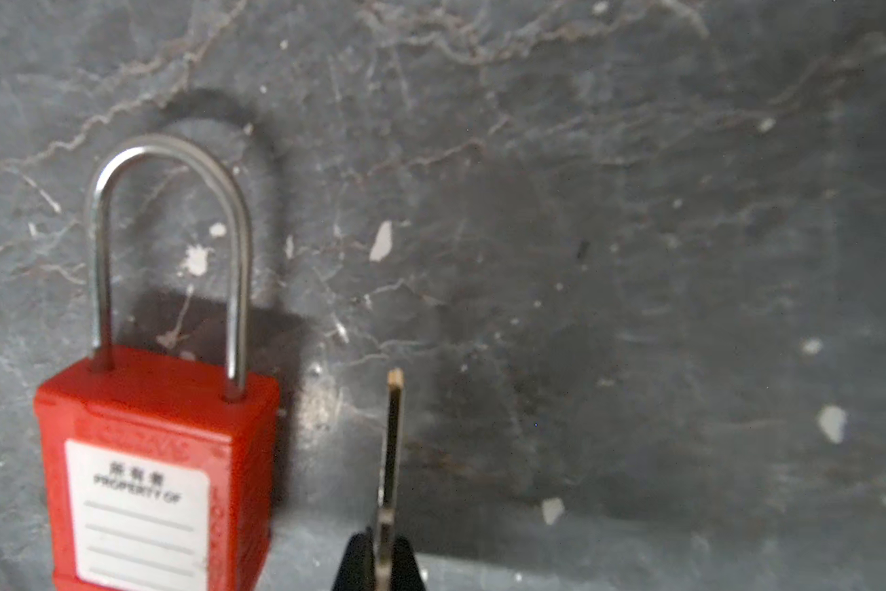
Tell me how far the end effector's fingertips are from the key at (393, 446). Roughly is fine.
Around 2 centimetres.
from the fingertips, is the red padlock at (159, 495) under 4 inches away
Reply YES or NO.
YES.
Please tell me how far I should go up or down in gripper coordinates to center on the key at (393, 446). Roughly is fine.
Up: 2 centimetres.
